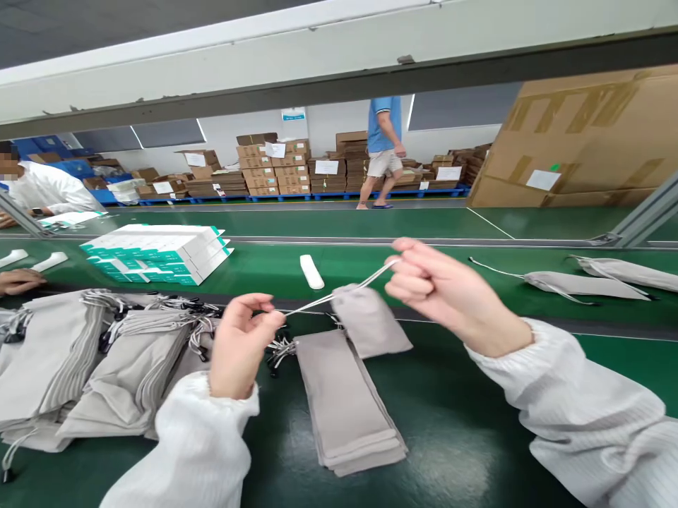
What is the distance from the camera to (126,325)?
0.906ft

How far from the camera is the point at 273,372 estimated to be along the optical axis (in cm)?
33.0

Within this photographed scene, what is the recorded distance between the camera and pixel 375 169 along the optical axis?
2.436 metres

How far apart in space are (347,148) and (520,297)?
3.390 meters

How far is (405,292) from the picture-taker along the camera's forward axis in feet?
0.786

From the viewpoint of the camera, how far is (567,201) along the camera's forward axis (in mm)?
1001

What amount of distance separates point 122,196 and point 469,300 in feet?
17.865

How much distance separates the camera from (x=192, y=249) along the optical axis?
1.644 feet

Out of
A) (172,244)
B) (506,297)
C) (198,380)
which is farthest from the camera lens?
(506,297)

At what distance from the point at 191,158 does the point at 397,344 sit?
4500 mm

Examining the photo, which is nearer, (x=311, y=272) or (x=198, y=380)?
(x=198, y=380)

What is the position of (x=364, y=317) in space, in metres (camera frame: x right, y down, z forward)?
(0.027, 0.097, 0.262)

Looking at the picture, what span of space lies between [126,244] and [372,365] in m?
0.665

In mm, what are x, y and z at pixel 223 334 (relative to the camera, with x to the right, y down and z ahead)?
(-129, 120, 232)

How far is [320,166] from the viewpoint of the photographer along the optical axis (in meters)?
3.121

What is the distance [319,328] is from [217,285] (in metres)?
0.357

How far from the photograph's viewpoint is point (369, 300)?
10.00 inches

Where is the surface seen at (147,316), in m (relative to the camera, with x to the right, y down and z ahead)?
(-0.283, 0.123, 0.289)

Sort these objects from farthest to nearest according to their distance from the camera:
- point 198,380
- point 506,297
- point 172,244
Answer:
point 506,297 → point 172,244 → point 198,380

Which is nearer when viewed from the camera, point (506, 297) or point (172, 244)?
point (172, 244)

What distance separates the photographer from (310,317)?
0.427m

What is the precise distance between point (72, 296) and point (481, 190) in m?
1.684
